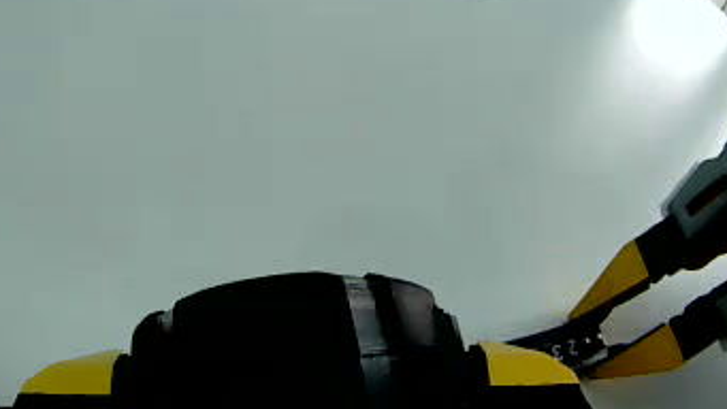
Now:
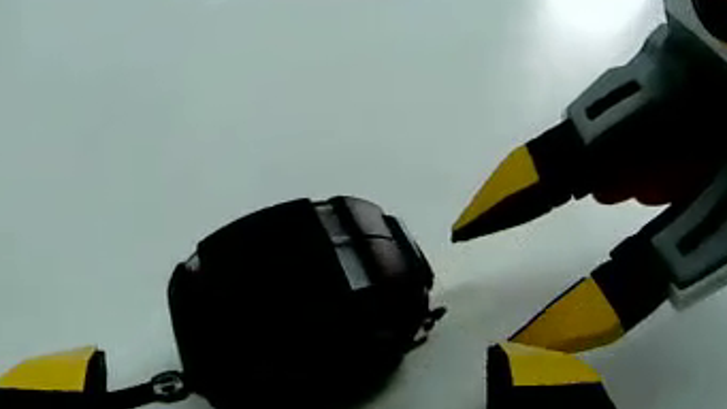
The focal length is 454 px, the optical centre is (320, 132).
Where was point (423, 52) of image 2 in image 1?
[497, 69]
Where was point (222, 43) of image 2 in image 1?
[286, 15]
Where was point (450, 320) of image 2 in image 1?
hidden
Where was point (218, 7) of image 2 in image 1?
out of view
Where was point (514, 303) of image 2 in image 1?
hidden
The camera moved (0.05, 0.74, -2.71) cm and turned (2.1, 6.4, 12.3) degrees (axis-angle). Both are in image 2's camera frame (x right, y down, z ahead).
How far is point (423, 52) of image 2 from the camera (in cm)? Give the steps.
In image 1: (497, 69)
Lens distortion: too large to triangulate
Estimated depth ≈ 36.1 cm
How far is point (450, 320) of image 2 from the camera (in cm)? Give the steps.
In image 1: hidden, so can't triangulate
Estimated depth ≈ 19.2 cm
